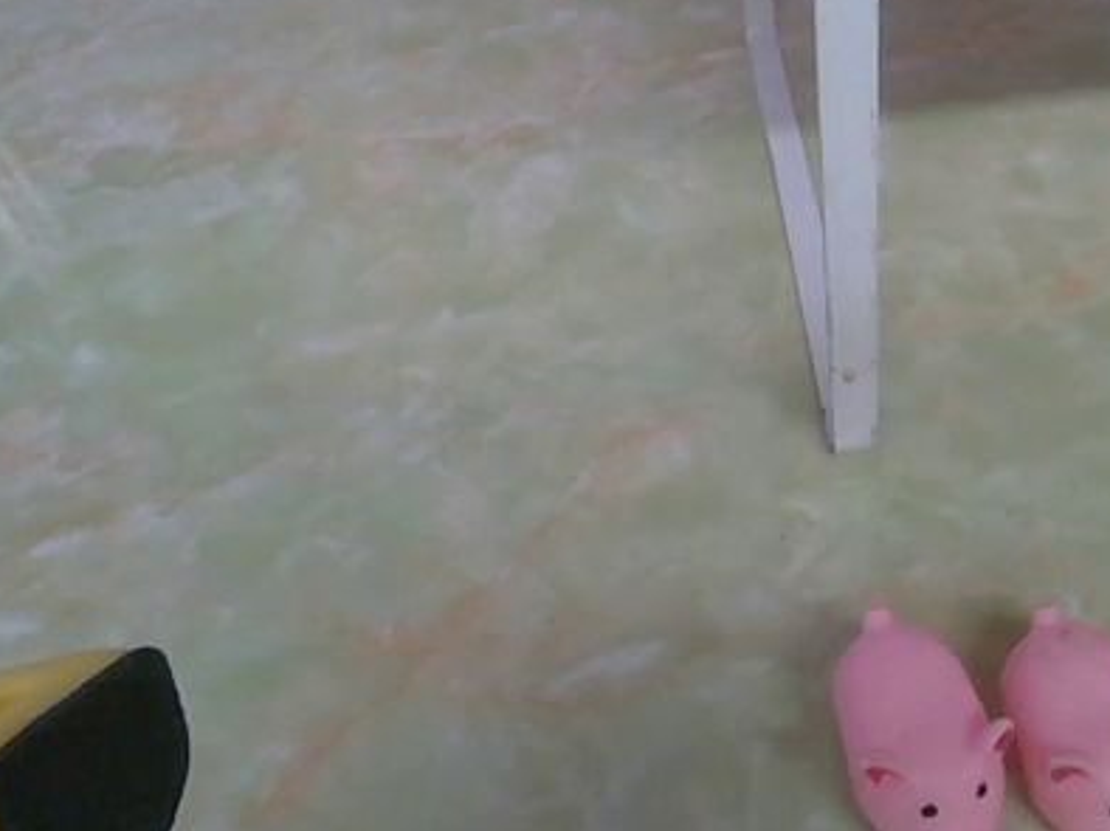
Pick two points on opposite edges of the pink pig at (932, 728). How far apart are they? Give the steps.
True size ≈ 3.2 cm
Endpoints: (854, 796), (976, 691)
Size in the image = √((976 - 854)² + (796 - 691)²) = 161 px
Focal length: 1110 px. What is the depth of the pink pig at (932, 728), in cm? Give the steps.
Distance from the camera = focal length × true size / size in the image = 1110 × 3.2 / 161 = 22.1 cm
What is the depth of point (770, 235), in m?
0.358
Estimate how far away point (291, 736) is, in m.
0.257
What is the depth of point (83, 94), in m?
0.454
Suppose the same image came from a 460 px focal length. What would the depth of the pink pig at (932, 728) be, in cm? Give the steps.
Distance from the camera = focal length × true size / size in the image = 460 × 3.2 / 161 = 9.1 cm
